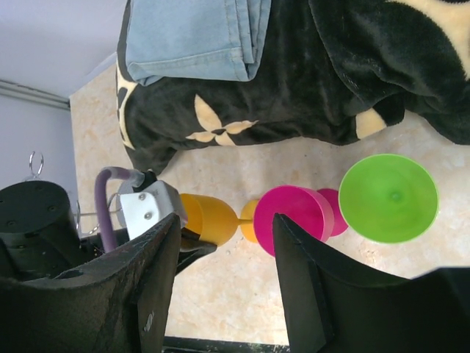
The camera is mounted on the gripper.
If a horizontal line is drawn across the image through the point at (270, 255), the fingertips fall above it.
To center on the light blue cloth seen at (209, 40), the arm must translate left.
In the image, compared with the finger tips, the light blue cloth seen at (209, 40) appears higher.
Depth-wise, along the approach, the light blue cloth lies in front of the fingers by 24 centimeters.
